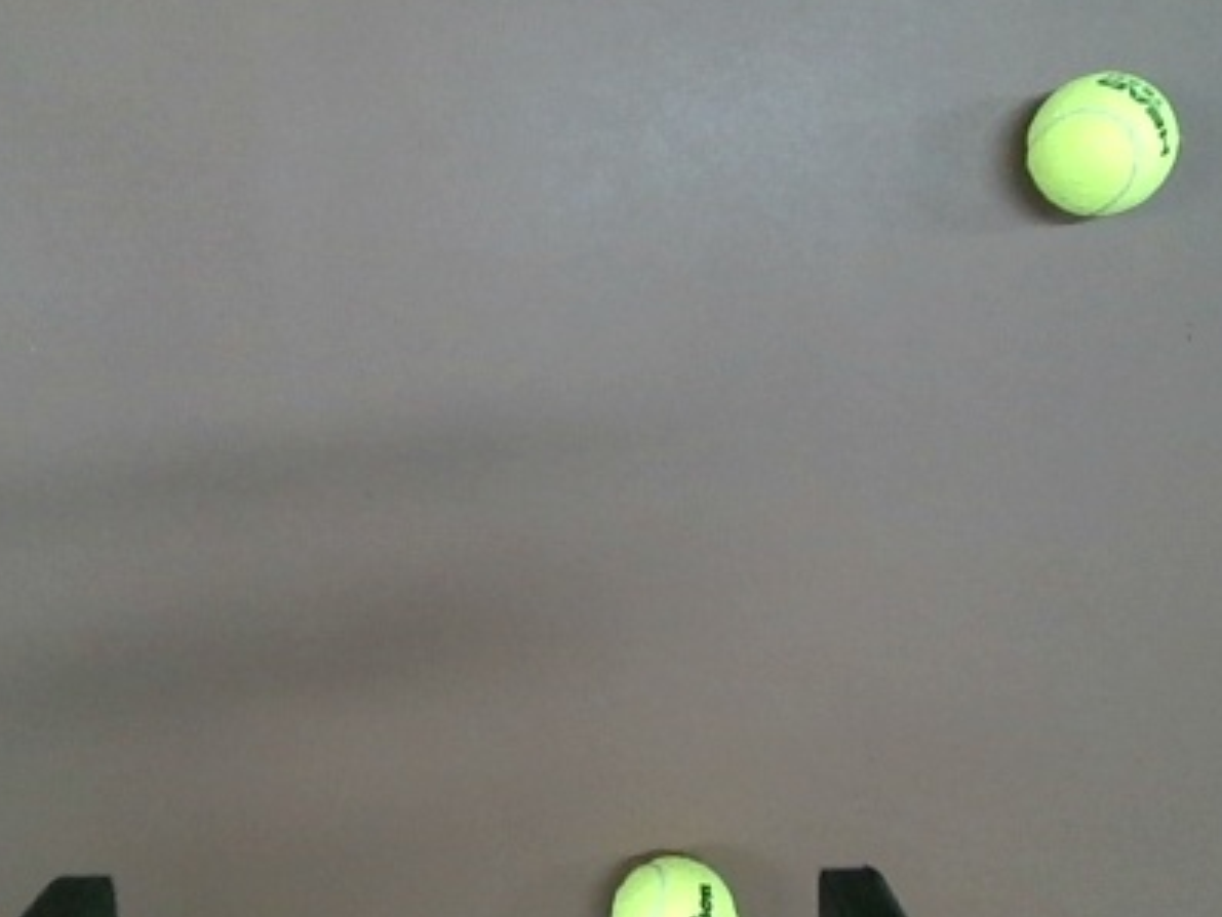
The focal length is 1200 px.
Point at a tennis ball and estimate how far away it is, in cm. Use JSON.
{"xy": [1106, 127], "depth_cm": 54.0}
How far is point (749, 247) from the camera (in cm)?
61.0
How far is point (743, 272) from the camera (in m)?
0.612
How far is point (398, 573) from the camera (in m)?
0.641
